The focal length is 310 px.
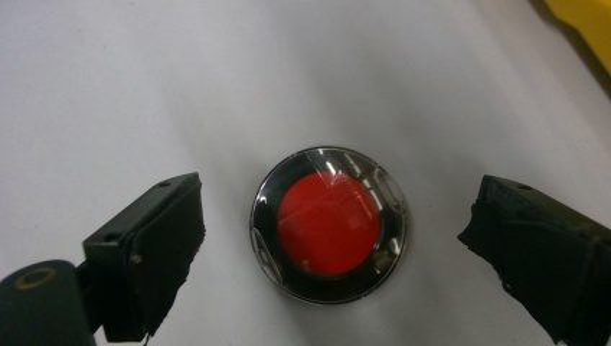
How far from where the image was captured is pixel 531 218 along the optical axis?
0.239ft

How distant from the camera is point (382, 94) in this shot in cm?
13.9

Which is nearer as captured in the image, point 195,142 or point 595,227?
point 595,227

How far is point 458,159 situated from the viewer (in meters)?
0.135

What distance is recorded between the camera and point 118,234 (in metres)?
0.062

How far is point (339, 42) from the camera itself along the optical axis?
0.466 ft

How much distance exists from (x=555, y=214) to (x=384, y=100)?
0.083 m

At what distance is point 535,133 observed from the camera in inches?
5.34

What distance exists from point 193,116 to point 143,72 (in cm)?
3.2

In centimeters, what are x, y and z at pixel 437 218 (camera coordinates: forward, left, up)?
(13.1, -5.6, -1.9)

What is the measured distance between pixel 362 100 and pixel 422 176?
1.66 inches

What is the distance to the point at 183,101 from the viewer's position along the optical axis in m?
0.139

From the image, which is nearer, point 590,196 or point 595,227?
point 595,227

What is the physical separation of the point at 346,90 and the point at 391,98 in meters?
0.020

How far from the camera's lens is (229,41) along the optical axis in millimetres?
143

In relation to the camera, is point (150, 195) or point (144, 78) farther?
point (144, 78)

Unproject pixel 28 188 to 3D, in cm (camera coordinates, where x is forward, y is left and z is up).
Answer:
(13.4, 12.0, -0.7)
